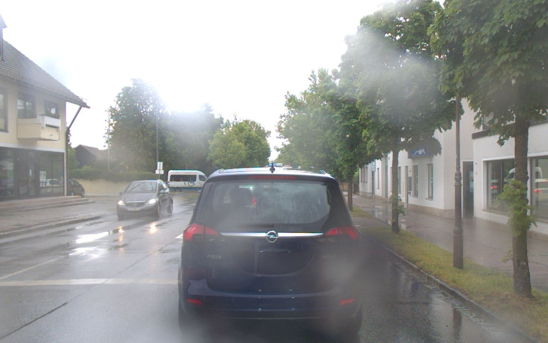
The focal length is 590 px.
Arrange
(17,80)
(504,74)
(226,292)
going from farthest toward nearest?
(17,80)
(504,74)
(226,292)

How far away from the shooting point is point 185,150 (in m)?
58.1

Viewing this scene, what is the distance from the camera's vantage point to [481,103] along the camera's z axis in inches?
284

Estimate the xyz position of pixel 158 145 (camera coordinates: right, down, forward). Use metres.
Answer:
(-10.37, -2.22, 53.31)

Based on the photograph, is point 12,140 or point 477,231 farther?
point 12,140

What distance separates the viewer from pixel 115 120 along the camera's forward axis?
183 feet

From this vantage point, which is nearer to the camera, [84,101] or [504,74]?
[504,74]

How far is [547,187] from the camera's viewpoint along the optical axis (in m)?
31.2

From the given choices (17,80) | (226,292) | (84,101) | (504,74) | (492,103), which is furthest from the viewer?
(84,101)

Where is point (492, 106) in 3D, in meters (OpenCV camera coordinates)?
(2.68, -0.77, 7.10)

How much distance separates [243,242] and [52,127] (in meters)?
31.2

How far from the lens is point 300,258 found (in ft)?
17.1

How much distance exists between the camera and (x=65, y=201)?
3512 centimetres

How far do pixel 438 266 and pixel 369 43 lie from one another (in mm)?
6775

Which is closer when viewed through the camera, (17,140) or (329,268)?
(329,268)

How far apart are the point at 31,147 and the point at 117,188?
17309 mm

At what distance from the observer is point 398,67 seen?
1620 centimetres

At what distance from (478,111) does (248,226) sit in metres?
3.63

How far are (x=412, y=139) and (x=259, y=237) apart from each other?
11669 millimetres

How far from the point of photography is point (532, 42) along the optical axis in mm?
6048

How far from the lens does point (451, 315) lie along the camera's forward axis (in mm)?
24182

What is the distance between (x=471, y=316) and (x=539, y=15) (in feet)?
11.4

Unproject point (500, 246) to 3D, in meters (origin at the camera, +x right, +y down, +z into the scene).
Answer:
(5.21, 1.64, 13.25)
